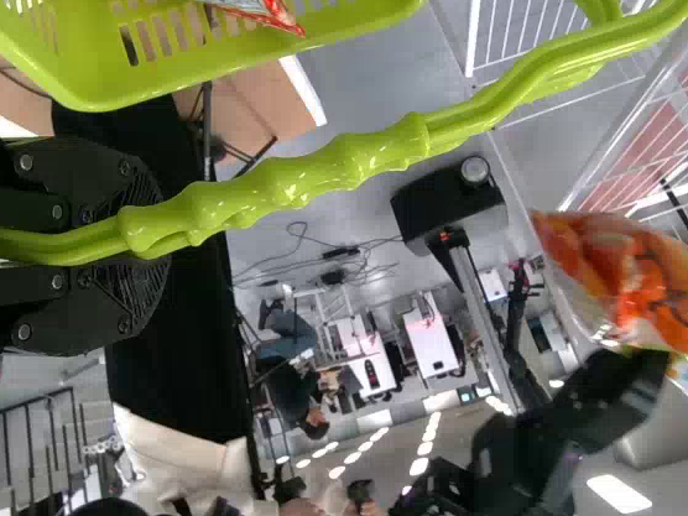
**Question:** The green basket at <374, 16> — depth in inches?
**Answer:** 12.9 in

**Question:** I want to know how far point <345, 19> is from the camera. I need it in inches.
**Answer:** 13.1 in

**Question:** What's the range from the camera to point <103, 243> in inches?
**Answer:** 5.7 in

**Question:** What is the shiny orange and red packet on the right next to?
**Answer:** It is next to a dark, blurry robot arm.

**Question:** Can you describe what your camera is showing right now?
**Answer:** A bright green plastic basket with a wavy handle fills the upper part of the view, with black gripper parts at the left and a blurry red and orange packet near a dark robot arm at the right. Behind them is a room with a grey floor, white desks, cables, white wire racks and rows of ceiling lights. The room appears tilted or upside down, and at least one person can be seen in the background.

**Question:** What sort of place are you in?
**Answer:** An indoor lab or office workspace

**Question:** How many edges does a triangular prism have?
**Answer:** A triangular prism has nine edges.

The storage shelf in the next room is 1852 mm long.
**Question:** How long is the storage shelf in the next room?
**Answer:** The storage shelf in the next room is 1852 mm long.

